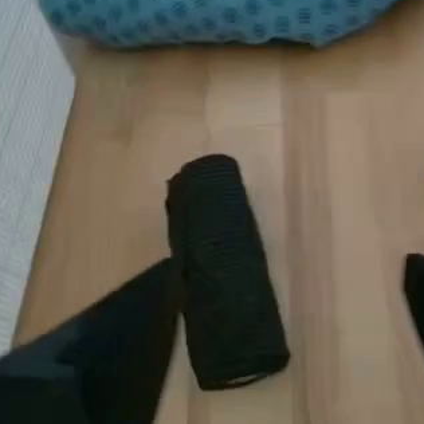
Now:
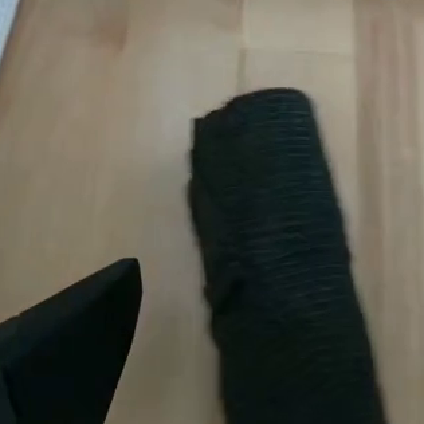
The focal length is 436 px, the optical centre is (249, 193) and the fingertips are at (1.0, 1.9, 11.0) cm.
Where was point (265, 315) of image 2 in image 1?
[200, 286]
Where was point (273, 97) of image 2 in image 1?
[208, 160]
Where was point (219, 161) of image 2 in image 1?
[176, 204]
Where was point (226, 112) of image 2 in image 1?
[182, 173]
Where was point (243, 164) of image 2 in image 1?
[188, 203]
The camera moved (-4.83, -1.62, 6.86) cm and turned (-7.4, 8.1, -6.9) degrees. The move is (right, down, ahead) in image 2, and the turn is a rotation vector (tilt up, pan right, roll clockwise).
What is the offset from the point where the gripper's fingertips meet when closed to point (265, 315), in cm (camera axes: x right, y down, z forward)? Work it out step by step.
Match in image 1: (200, 286)
Lens distortion: small
Corrected for the turn = (200, 286) rotated by (7.4, -8.1, 6.9) degrees = (130, 220)
Shift in x = 130 - 265 = -135 px
Pixels from centre = 130 - 249 = -119 px
Depth = (focal length * move right - pixels from centre * move ahead) / shift = (436 * (-4.83) - (-119) * 6.86) / (-135) = (-2105.88 - (-816.34)) / (-135) = -1289.54 / (-135) = 9.6 cm
Right of the camera = (x - centre x) * depth / focal length = (265 - 249) * 9.6 / 436 = 0.4 cm
Down from the camera = (y - centre y) * depth / focal length = (315 - 193) * 9.6 / 436 = 2.7 cm
Offset = (right, down, depth) - fingertips = (0.4, 2.7, 9.6) - (1.0, 1.9, 11.0) = (-0.6, 0.8, -1.4) cm
Between the fingers? yes
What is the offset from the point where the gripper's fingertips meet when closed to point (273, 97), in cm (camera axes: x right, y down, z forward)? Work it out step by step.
Match in image 1: (208, 160)
Lens distortion: small
Corrected for the turn = (208, 160) rotated by (7.4, -8.1, 6.9) degrees = (151, 92)
Shift in x = 151 - 273 = -122 px
Pixels from centre = 151 - 249 = -98 px
Depth = (focal length * move right - pixels from centre * move ahead) / shift = (436 * (-4.83) - (-98) * 6.86) / (-122) = (-2105.88 - (-672.28)) / (-122) = -1433.6 / (-122) = 11.8 cm
Right of the camera = (x - centre x) * depth / focal length = (273 - 249) * 11.8 / 436 = 0.6 cm
Down from the camera = (y - centre y) * depth / focal length = (97 - 193) * 11.8 / 436 = -2.6 cm
Offset = (right, down, depth) - fingertips = (0.6, -2.6, 11.8) - (1.0, 1.9, 11.0) = (-0.4, -4.5, 0.8) cm
Between the fingers? no
